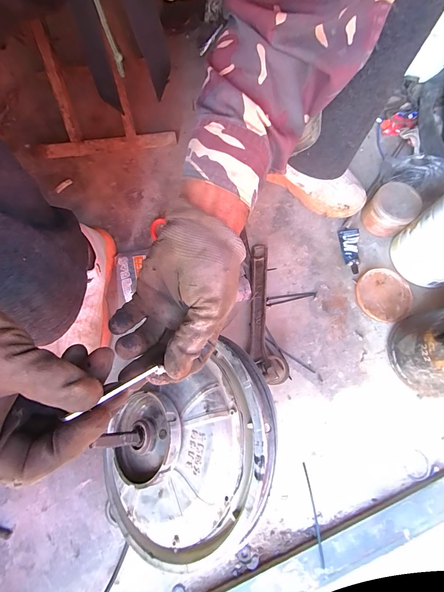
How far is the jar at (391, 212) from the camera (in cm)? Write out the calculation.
Opposite edges: (411, 187), (371, 234)
Real size ≈ 11.9 cm
Size in pixels = sqrt((411 - 371)^2 + (234 - 187)^2) = 62 px
Focal length ≈ 290 px
Depth = focal length * real size / size in pixels = 290 * 11.9 / 62 = 55.7 cm
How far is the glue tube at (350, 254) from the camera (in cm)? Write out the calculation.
Opposite edges: (354, 228), (354, 274)
Real size ≈ 8.9 cm
Size in pixels = 274 - 228 = 46 px
Depth = focal length * real size / size in pixels = 290 * 8.9 / 46 = 56.1 cm
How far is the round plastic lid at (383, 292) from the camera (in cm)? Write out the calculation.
Opposite edges: (355, 295), (412, 295)
Real size ≈ 10.6 cm
Size in pixels = 412 - 355 = 57 px
Depth = focal length * real size / size in pixels = 290 * 10.6 / 57 = 53.9 cm
